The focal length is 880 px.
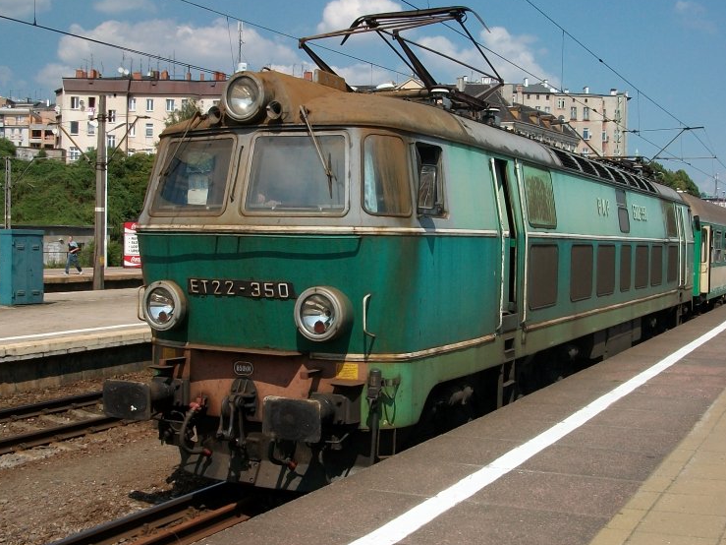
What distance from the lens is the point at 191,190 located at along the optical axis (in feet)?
23.4

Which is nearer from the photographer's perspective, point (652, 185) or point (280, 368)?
point (280, 368)

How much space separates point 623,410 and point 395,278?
11.1ft

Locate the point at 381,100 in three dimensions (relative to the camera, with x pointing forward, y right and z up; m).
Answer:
(6.83, 0.15, 1.33)

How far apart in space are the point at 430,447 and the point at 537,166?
3.68 metres

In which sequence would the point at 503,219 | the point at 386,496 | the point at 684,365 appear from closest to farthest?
the point at 386,496
the point at 503,219
the point at 684,365

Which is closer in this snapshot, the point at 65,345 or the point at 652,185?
the point at 65,345

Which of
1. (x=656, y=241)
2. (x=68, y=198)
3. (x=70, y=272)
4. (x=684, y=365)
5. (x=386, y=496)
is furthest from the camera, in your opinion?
(x=68, y=198)

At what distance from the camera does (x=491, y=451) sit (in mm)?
6800

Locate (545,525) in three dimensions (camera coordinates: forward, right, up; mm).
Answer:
(5068, 1068, -1479)

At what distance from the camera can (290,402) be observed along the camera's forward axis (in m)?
5.99

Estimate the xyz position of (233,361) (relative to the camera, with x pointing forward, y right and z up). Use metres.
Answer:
(6.80, -1.00, -0.69)

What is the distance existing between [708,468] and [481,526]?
2288mm

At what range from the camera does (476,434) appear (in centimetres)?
740

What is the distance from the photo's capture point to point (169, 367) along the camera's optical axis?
7.05 metres

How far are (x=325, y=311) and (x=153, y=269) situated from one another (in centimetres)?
175

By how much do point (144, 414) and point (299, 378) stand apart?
124 cm

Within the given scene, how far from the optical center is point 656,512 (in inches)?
210

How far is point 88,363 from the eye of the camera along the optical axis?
14094 millimetres

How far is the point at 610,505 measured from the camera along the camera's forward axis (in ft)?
18.0

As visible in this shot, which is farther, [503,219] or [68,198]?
[68,198]

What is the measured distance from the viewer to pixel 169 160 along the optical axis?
7.34 metres

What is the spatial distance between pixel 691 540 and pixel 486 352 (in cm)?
327
